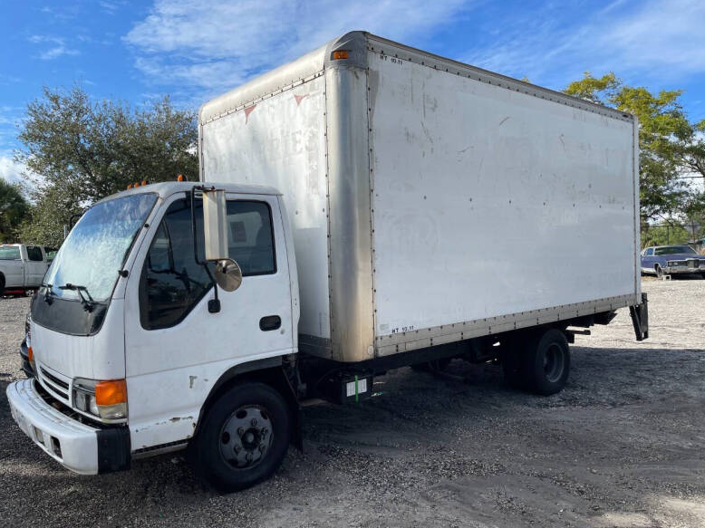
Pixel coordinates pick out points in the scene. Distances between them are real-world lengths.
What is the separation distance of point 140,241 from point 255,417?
60.2 inches

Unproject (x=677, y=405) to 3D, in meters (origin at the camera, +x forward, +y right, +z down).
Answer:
(6.25, 3.70, 1.61)

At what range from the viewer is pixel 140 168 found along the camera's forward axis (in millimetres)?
22143

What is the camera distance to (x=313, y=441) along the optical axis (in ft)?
17.1

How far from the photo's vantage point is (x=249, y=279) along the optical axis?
4007 millimetres

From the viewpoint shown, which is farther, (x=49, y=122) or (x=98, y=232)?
(x=49, y=122)

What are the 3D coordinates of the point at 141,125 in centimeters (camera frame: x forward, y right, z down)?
(2206, -846, -556)

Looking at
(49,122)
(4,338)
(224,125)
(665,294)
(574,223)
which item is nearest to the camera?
(224,125)

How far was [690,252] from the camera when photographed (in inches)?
933

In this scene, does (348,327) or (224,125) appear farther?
(224,125)

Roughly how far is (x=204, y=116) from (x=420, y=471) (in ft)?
13.1

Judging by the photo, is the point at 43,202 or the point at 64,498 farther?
the point at 43,202

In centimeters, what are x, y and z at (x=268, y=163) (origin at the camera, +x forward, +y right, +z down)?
(486, -74, -89)

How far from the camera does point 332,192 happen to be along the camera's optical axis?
4.30 m

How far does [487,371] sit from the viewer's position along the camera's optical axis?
25.8 ft

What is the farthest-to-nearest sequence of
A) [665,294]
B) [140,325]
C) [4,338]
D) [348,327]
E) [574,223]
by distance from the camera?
1. [665,294]
2. [4,338]
3. [574,223]
4. [348,327]
5. [140,325]

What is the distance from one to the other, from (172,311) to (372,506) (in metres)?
1.96

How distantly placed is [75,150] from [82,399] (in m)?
20.8

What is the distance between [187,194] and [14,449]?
10.1 ft

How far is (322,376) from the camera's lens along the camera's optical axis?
15.6 ft

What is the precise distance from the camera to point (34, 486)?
166 inches

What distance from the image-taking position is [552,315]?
620 cm

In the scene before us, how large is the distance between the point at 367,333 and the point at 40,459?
3050mm
